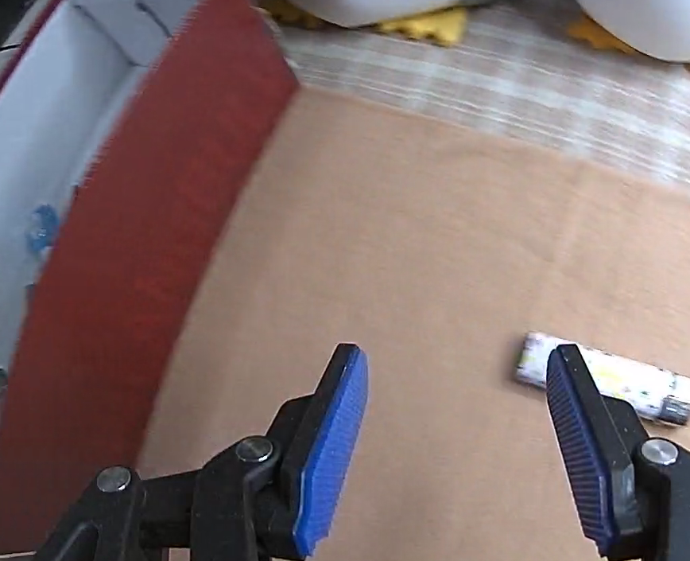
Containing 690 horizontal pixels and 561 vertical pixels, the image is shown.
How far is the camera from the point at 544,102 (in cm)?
24.0

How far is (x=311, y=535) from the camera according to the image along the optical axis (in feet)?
0.236

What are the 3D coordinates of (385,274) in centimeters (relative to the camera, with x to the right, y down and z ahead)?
(2.0, -0.3, 24.1)

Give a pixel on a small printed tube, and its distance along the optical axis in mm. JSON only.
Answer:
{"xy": [645, 383], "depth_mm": 178}

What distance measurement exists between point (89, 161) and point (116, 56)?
0.088m

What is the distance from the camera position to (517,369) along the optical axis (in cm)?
20.8

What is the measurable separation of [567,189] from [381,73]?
13.3 cm

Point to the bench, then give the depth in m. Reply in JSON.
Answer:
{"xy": [422, 251], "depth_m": 0.238}

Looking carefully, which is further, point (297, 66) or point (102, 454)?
point (297, 66)

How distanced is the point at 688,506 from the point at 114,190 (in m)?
0.222

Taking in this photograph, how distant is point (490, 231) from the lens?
229mm

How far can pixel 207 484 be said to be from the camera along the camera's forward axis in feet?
0.245

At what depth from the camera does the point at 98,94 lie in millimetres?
349

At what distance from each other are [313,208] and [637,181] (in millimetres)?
171

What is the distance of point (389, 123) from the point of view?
0.867 ft

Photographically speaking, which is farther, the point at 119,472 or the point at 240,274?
the point at 240,274

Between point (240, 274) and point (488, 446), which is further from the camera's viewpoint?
point (240, 274)

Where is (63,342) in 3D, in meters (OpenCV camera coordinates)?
(-0.131, 0.031, 0.198)

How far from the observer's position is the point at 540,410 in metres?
0.200
